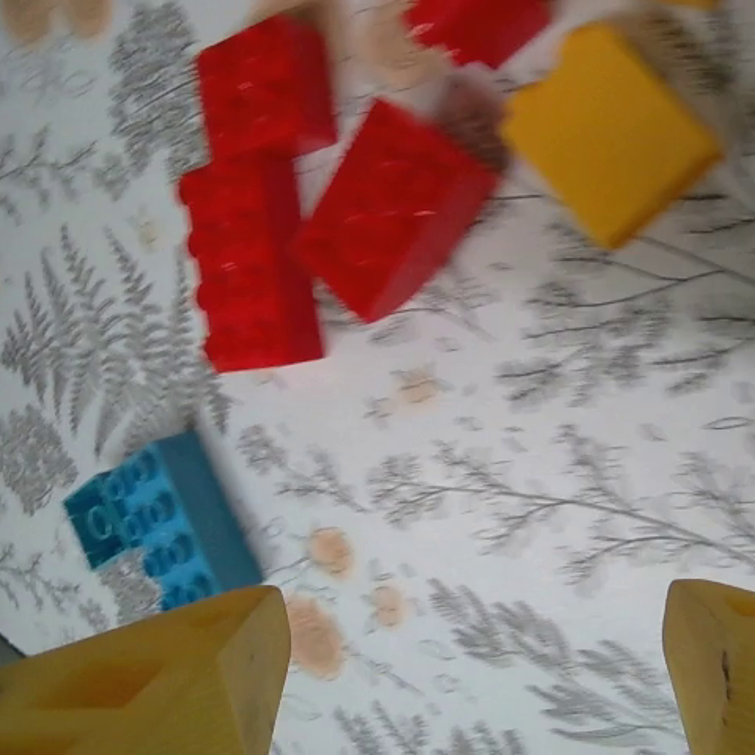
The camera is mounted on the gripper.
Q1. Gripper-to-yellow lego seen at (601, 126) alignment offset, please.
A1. 28 millimeters right and 65 millimeters up.

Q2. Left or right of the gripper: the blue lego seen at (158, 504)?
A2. Left.

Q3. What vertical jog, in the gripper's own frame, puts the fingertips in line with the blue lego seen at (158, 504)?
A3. 60 millimeters down.

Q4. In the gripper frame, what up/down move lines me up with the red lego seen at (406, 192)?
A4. 49 millimeters up.

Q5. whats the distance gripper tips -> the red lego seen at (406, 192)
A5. Approximately 99 millimeters.

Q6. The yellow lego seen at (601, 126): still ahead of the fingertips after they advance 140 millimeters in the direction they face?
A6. No.

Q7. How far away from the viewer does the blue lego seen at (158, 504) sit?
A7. Approximately 215 millimeters.

